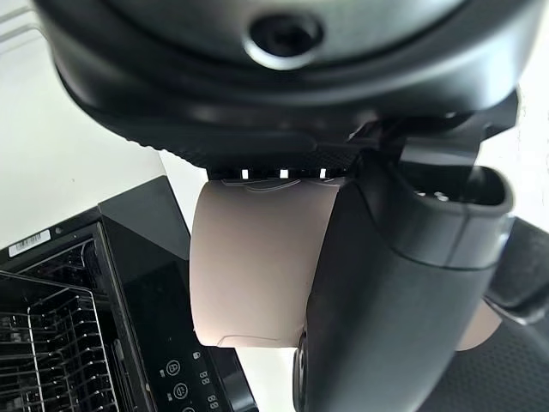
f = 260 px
Please give distance of the spot at (x=415, y=166) from the spot at (x=388, y=106). Use cm.
=> Approximately 1.5cm.
Need depth of the spot at (x=425, y=349) from the camera. Use cm.
=> Approximately 6.6cm.
How far is the spot at (x=398, y=384) from where the picture was taken (cm)?
=> Approximately 7.2cm.
Which of the spot at (x=497, y=324) or the spot at (x=431, y=111) is the shorter distance from the camera?
=> The spot at (x=431, y=111).
Based on this photo, what's the distance between the spot at (x=497, y=324) and the spot at (x=398, y=384) (cm)?
=> Approximately 4.7cm.
The spot at (x=350, y=138) — depth (cm)?
=> Approximately 6.4cm.
Need depth of the spot at (x=388, y=106) from the camera. Use cm.
=> Approximately 5.1cm.
